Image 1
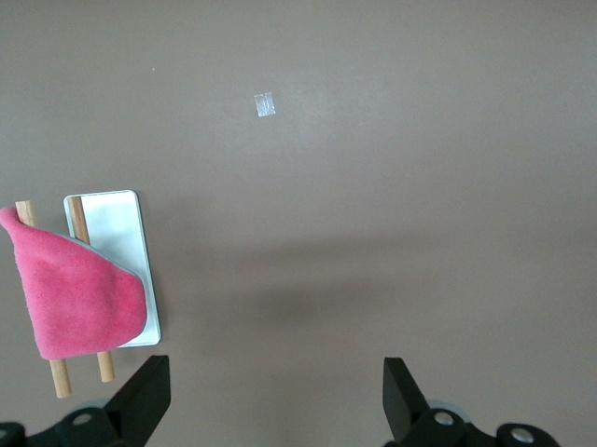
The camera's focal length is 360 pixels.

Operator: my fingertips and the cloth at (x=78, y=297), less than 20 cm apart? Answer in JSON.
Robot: {"result": false}
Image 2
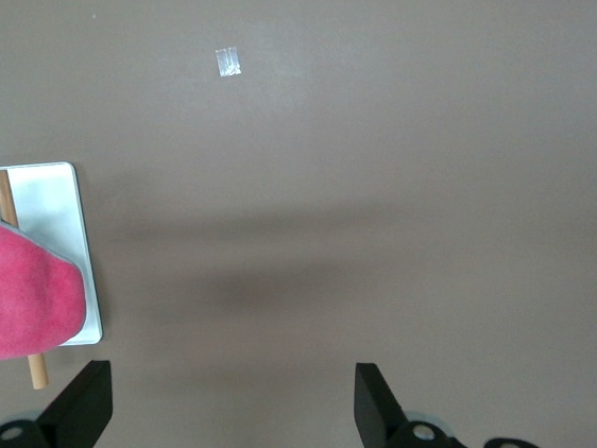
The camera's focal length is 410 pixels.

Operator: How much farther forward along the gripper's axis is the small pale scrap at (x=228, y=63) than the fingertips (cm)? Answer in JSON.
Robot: {"result_cm": 32.6}
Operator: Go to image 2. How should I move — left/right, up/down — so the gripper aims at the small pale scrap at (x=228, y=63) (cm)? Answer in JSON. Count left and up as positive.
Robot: {"left_cm": 2.8, "up_cm": 20.9}
